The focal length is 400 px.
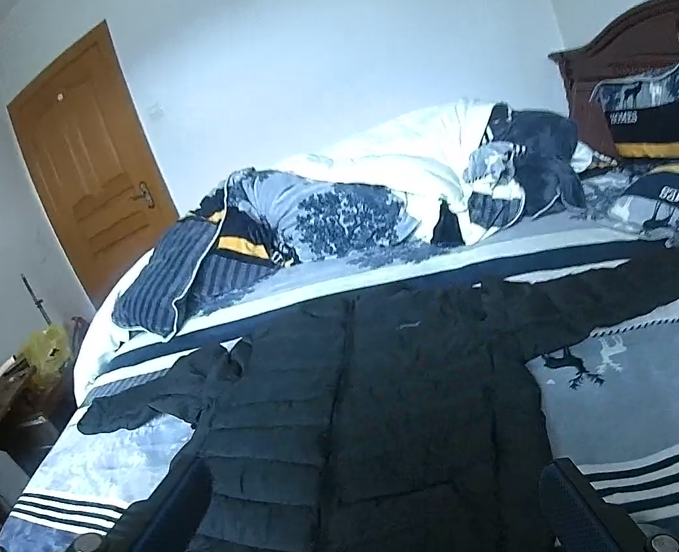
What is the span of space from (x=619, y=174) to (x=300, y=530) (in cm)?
139.5

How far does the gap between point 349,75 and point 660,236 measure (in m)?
1.694

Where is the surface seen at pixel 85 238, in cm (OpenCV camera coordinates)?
(-171.6, -31.7, 232.6)

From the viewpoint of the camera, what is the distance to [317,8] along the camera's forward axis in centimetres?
178.5

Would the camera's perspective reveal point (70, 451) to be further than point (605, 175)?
No

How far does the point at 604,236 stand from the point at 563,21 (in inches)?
65.64

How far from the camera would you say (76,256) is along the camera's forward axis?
7.813ft

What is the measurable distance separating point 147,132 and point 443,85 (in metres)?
1.655

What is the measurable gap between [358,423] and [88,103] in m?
2.515

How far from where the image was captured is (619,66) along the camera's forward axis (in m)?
1.244

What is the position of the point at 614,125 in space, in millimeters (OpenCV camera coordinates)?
(915, -567, 1083)

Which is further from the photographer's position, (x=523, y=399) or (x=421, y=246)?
(x=421, y=246)

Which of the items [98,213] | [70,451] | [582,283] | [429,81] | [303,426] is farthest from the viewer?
[98,213]

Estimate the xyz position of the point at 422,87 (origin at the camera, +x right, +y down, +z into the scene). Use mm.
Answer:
(411, -1010, 1927)

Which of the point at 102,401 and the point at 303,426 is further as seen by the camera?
the point at 102,401

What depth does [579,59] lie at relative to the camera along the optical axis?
5.105 ft

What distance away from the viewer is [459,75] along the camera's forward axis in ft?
6.173

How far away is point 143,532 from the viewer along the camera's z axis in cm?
6.8

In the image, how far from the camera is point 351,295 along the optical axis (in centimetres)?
92.3

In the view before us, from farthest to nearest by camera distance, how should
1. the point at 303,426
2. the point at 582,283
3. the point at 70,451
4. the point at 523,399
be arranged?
the point at 70,451 → the point at 582,283 → the point at 303,426 → the point at 523,399

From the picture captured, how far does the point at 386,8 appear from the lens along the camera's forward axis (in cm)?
176.6

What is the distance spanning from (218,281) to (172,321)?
19.0 cm

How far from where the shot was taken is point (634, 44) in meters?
1.074
